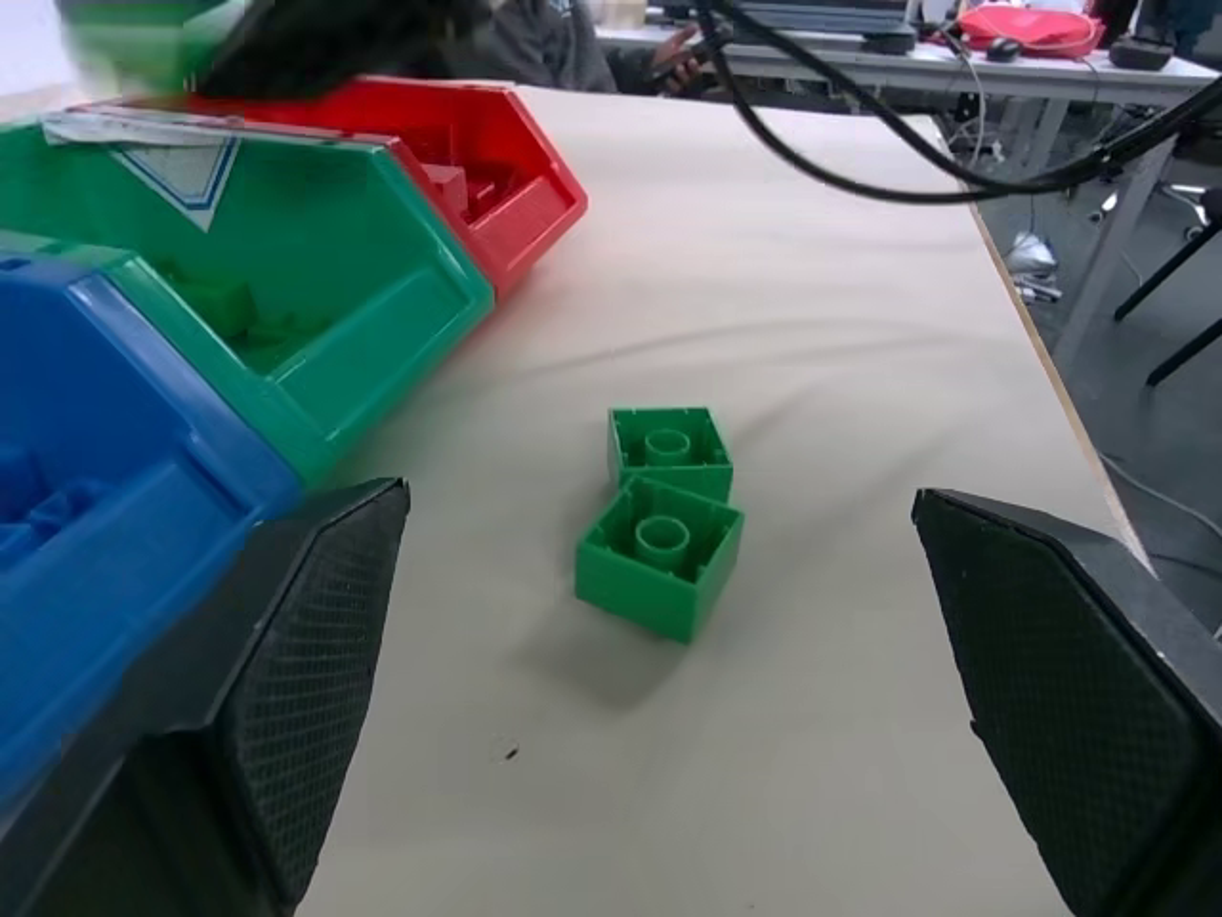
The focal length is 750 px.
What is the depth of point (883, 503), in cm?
22.7
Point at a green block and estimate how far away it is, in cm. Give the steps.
Location: (655, 562)
Opposite edges: (629, 618), (683, 492)
Apparent size = sqrt((683 - 629)^2 + (618 - 492)^2) = 137 px
Real size ≈ 3.5 cm
Distance from the camera = focal length * real size / apparent size = 750 * 3.5 / 137 = 19.2 cm
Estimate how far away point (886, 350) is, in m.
0.308
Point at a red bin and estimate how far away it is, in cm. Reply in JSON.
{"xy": [478, 151], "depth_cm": 36.4}
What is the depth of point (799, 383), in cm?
28.4
